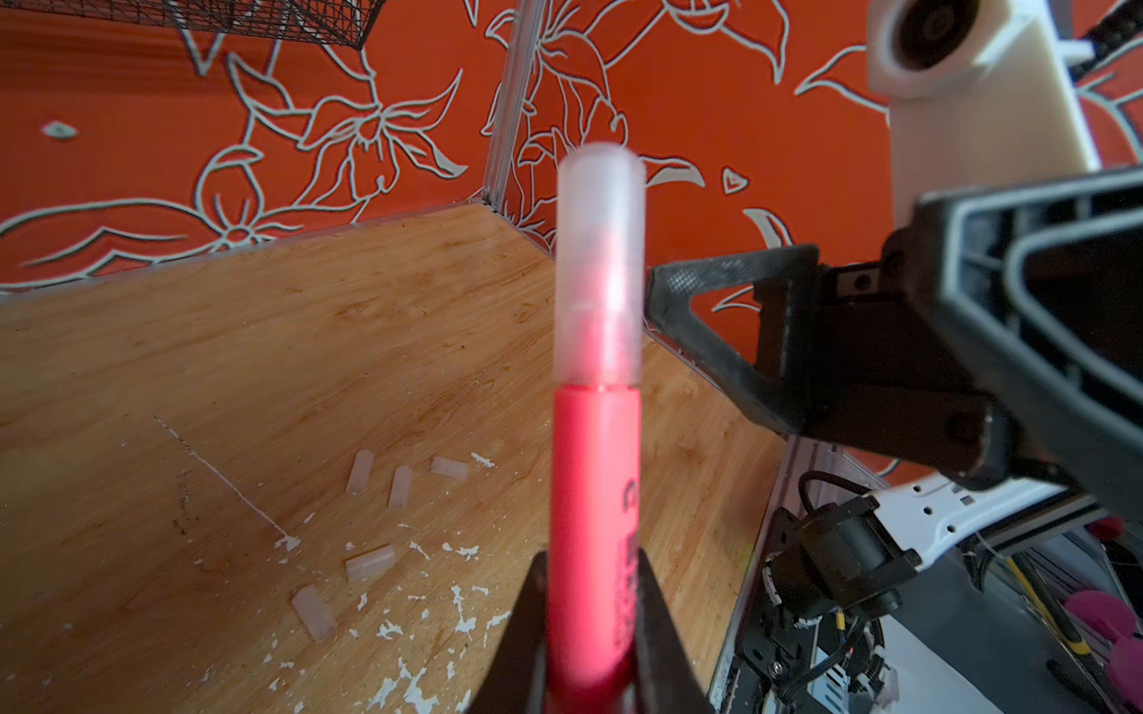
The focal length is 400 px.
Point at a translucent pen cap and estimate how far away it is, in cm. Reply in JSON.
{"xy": [599, 265], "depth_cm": 6.2}
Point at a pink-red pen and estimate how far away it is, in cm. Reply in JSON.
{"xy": [594, 494], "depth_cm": 6.1}
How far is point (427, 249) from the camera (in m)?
0.658
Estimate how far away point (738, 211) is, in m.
0.629
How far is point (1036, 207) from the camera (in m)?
0.062
